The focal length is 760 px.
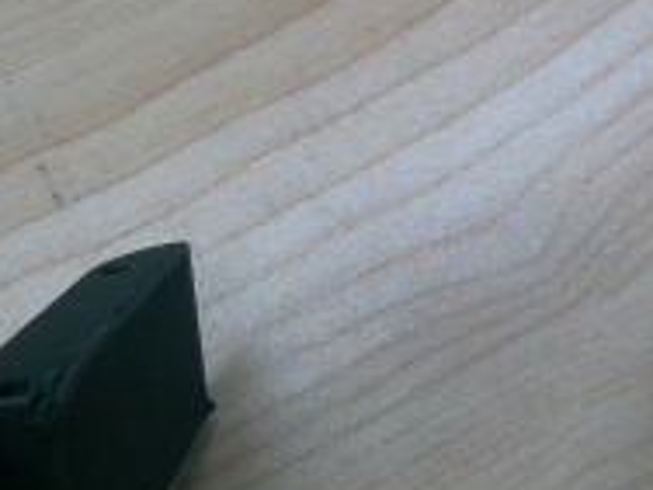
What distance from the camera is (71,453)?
65 mm

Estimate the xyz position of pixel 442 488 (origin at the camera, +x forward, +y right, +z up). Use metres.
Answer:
(0.096, 0.015, -0.032)

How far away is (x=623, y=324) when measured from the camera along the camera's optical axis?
0.103 meters

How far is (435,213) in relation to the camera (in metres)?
0.115

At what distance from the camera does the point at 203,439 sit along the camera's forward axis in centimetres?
10.3

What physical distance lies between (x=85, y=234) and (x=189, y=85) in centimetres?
3.1

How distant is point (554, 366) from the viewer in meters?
0.102

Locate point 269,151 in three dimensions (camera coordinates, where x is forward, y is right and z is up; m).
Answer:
(0.124, -0.009, 0.015)

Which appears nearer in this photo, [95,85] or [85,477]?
[85,477]

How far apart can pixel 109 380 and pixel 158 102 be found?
0.071m

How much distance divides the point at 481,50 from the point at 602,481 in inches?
2.95

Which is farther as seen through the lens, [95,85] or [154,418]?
[95,85]

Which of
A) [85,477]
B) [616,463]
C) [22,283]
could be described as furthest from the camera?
[22,283]

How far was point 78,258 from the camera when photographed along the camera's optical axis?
0.388 ft

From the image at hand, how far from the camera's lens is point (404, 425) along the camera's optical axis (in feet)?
0.329

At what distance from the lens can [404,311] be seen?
0.355 feet

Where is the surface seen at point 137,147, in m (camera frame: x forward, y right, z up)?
(0.127, -0.030, 0.015)

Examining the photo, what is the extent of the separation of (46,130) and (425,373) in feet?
0.244

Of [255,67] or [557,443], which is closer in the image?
[557,443]

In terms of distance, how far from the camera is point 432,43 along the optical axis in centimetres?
13.2

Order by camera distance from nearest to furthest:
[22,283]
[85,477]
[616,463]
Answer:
[85,477]
[616,463]
[22,283]
